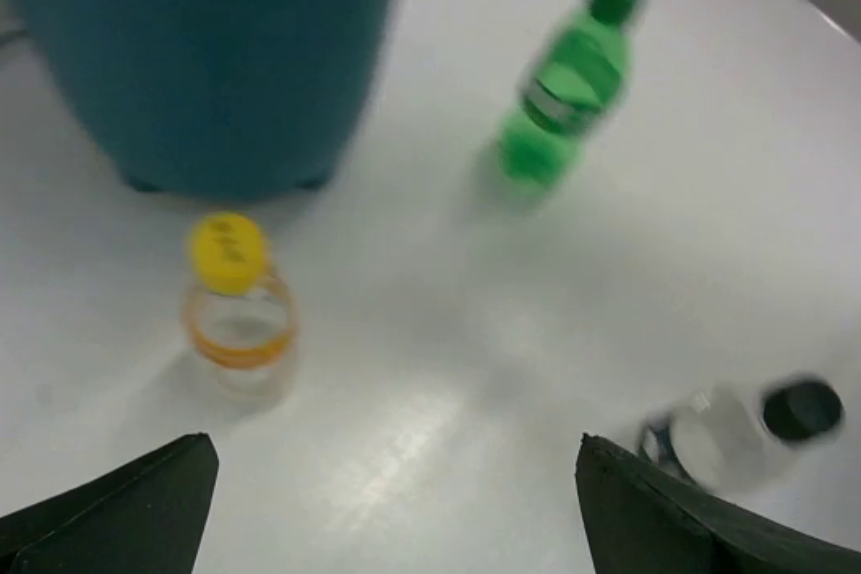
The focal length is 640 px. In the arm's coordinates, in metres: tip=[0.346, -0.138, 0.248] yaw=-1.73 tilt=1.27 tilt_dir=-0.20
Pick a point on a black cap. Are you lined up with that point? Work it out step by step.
Black cap: pixel (803, 409)
Where the gripper would land, going straight down: (354, 563)
Error right in the picture ≈ 0.191 m
Error up in the picture ≈ 0.050 m
Picture right, in the arm's axes = (cos(yaw), sin(yaw)) = (cos(-1.73), sin(-1.73)) = (-0.159, -0.987)
Picture up, in the arm's axes = (-sin(yaw), cos(yaw)) = (0.987, -0.159)
Move = error right * picture right + error up * picture up = 0.191 * (-0.159, -0.987) + 0.050 * (0.987, -0.159) = (0.019, -0.196) m
Goal = tip + move = (0.346, -0.138) + (0.019, -0.196) = (0.365, -0.334) m
Length of the move = sqrt(0.019^2 + (-0.196)^2) = 0.197 m
Lined up (within 0.02 m)? 0.197 >= 0.02, so no
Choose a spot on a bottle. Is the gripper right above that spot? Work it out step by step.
Bottle: pixel (579, 77)
Where the gripper would land, going straight down: (354, 563)
Error right in the picture ≈ 0.126 m
Error up in the picture ≈ 0.276 m
Picture right, in the arm's axes = (cos(yaw), sin(yaw)) = (cos(-1.73), sin(-1.73)) = (-0.159, -0.987)
Picture up, in the arm's axes = (-sin(yaw), cos(yaw)) = (0.987, -0.159)
Move = error right * picture right + error up * picture up = 0.126 * (-0.159, -0.987) + 0.276 * (0.987, -0.159) = (0.252, -0.168) m
Goal = tip + move = (0.346, -0.138) + (0.252, -0.168) = (0.598, -0.306) m
Length of the move = sqrt(0.252^2 + (-0.168)^2) = 0.303 m
Lined up (within 0.02 m)? 0.303 >= 0.02, so no
